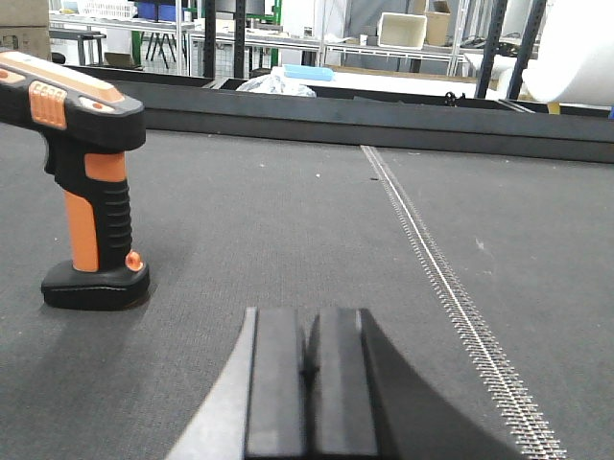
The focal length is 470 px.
**Question:** Would you say pixel [67, 315] sits under 640 millimetres away from the camera?
A. No
B. Yes
**Answer:** B. Yes

**Question:** Pixel [288, 343] and pixel [512, 165]: which one is nearer to the camera?
A. pixel [288, 343]
B. pixel [512, 165]
**Answer:** A. pixel [288, 343]

**Question:** From the camera, how far is pixel [554, 106]?
A. 1547 millimetres
B. 2771 millimetres
**Answer:** A. 1547 millimetres

**Question:** What's the depth to pixel [327, 218]?
A. 582 millimetres
B. 897 millimetres
**Answer:** A. 582 millimetres

**Question:** How far away does pixel [76, 216] sit from the point where this was shot?
A. 37 millimetres
B. 354 millimetres
C. 167 millimetres
D. 79 millimetres
**Answer:** B. 354 millimetres

**Question:** Determine whether pixel [576, 85] is located at a distance greater than 600 millimetres from the camera.
A. No
B. Yes
**Answer:** B. Yes

**Question:** Tell me how far it is between pixel [76, 216] and pixel [67, 315].
A. 14 millimetres
B. 44 millimetres
C. 78 millimetres
D. 24 millimetres
**Answer:** C. 78 millimetres

